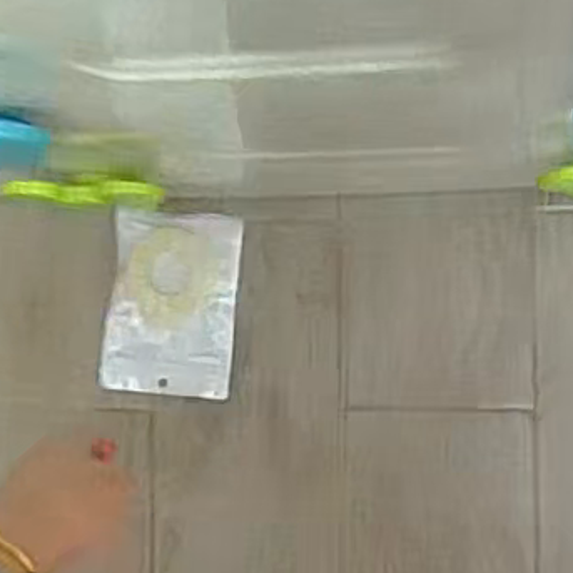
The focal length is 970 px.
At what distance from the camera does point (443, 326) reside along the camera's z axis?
0.757m

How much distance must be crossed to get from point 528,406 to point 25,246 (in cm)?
42.2

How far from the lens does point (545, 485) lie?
0.732 metres

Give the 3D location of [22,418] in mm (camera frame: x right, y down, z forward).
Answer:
(-214, 107, 797)

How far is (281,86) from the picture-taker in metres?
0.743

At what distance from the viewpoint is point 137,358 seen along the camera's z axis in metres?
0.775

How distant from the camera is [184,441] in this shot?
767 mm

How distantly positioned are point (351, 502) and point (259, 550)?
8.2cm

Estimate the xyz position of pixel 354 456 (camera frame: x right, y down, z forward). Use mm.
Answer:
(53, 133, 753)

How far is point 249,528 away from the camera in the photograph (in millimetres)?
760

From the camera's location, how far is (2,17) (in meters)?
0.439

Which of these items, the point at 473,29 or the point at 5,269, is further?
the point at 5,269

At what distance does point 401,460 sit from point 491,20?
338mm

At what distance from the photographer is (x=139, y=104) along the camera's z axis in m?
0.751

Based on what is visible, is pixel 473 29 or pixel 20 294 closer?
pixel 473 29

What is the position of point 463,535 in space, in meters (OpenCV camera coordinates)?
(0.136, 0.191, 0.741)

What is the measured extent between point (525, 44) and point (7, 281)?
1.477 feet

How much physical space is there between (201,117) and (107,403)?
238mm

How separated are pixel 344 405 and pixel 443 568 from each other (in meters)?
0.146

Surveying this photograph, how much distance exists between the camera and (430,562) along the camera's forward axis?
0.739 metres
